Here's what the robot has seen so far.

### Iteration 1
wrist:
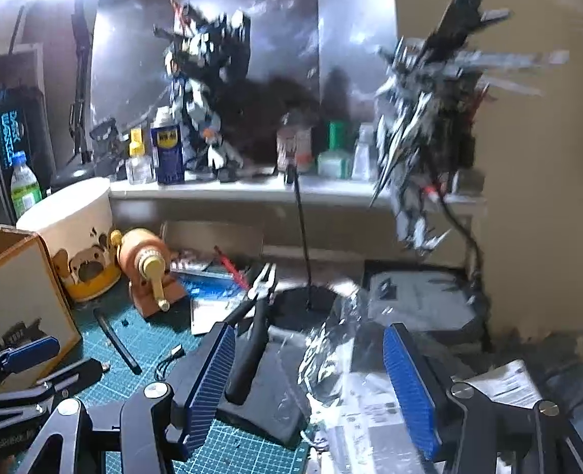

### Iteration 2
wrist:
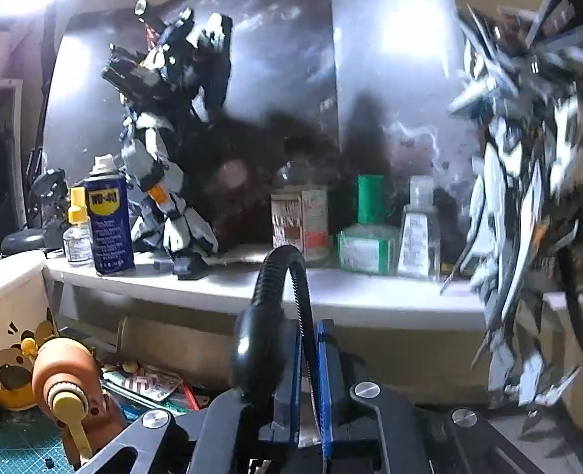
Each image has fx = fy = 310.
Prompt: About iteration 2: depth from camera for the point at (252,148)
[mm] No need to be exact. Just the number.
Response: 341

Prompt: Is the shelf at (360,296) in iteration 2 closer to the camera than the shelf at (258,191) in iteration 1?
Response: yep

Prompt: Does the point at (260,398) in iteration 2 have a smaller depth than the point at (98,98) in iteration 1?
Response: yep

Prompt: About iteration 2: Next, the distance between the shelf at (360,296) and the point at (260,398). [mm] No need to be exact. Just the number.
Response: 136

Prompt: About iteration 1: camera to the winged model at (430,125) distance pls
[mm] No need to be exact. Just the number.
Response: 254

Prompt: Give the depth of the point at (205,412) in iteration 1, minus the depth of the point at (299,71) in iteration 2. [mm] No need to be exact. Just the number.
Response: -239

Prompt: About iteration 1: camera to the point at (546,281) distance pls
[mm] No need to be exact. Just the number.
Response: 470

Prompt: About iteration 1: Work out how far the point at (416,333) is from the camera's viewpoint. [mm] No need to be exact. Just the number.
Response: 250

